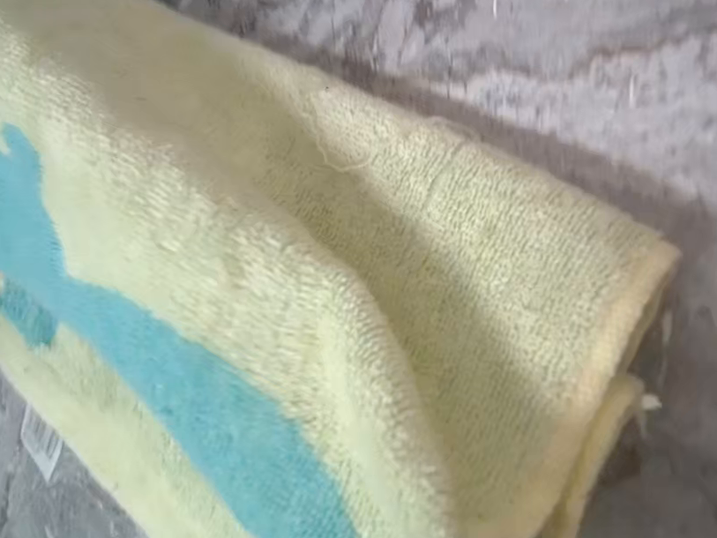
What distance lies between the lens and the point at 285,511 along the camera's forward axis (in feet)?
0.436

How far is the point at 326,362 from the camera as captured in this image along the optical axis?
0.400ft

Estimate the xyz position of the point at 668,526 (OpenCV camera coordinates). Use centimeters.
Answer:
(6.4, 5.0, 11.6)

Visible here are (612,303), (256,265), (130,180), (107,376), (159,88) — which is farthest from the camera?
(107,376)

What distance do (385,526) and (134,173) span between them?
3.93 inches

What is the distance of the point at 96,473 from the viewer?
0.724 feet

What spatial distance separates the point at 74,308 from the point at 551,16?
150 millimetres

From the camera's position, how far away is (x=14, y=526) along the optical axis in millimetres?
272

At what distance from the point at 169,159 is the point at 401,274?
0.062 m

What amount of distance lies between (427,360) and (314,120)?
0.233 feet

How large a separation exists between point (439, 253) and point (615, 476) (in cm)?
6.0

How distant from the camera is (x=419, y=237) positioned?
0.464 feet

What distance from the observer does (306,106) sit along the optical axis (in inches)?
6.58

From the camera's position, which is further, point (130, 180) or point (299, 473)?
point (130, 180)

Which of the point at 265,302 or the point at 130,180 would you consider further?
the point at 130,180

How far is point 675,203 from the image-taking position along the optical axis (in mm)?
120

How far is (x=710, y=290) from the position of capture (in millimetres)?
114

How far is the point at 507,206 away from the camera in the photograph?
13.0 cm

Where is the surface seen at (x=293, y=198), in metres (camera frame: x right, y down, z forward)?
(-0.017, -0.018, 0.162)

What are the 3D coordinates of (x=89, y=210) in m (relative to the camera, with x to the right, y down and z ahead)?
(-0.068, -0.015, 0.165)

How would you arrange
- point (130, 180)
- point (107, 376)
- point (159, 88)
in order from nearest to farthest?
point (130, 180), point (159, 88), point (107, 376)

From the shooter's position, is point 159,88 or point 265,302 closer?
point 265,302

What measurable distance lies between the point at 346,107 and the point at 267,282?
54mm
